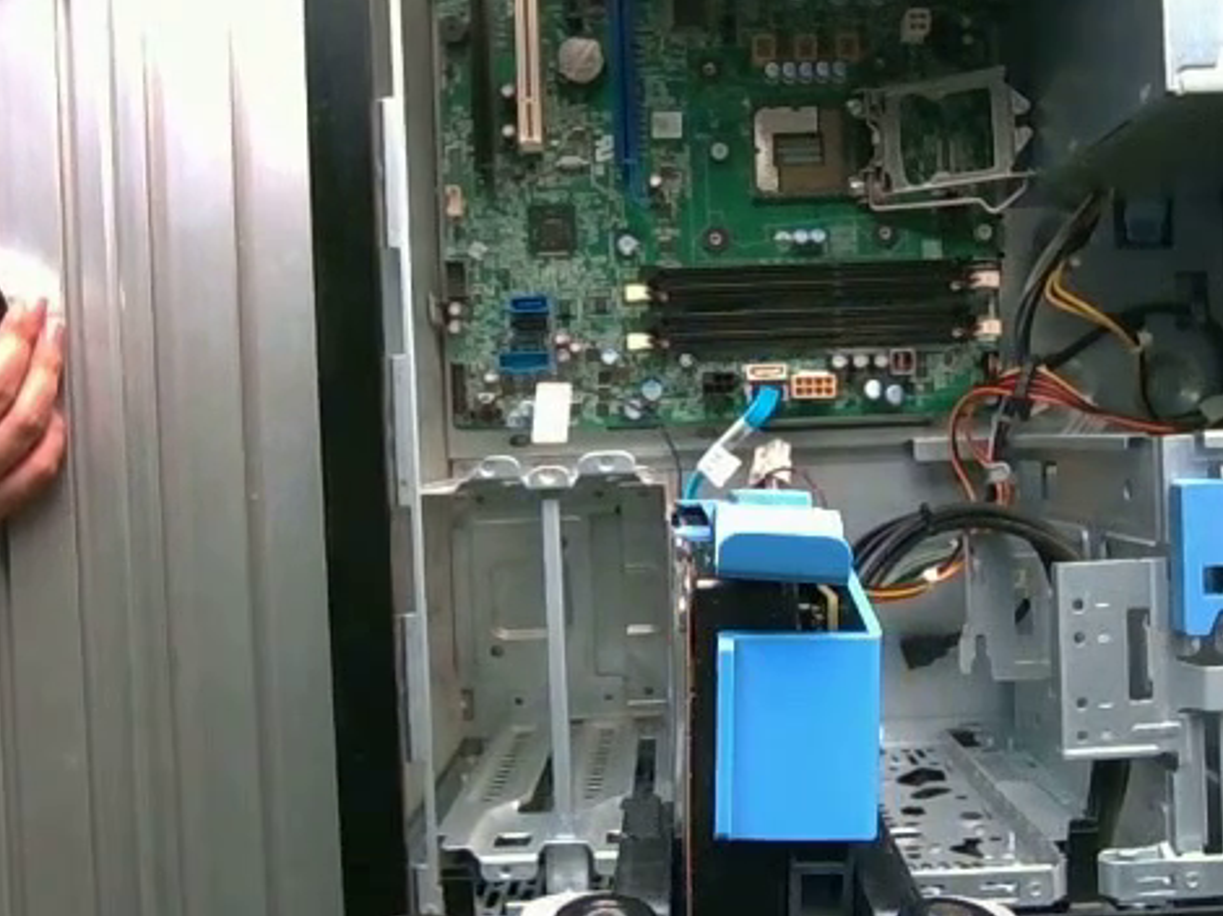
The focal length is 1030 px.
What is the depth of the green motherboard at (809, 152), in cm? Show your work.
Physical size ≈ 24.4 cm
Opposite edges: (443, 152), (1013, 152)
Size in the image = 1013 − 443 = 570 px
Distance from the camera = focal length × physical size / size in the image = 1030 × 24.4 / 570 = 44.1 cm
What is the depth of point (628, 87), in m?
0.445
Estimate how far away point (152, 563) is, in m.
0.469
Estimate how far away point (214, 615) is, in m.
0.471
